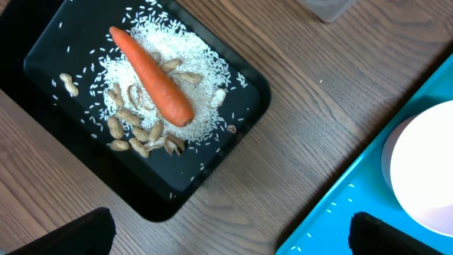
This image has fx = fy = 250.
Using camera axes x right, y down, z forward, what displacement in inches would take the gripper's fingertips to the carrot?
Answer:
(-3.1, -3.6, 5.8)
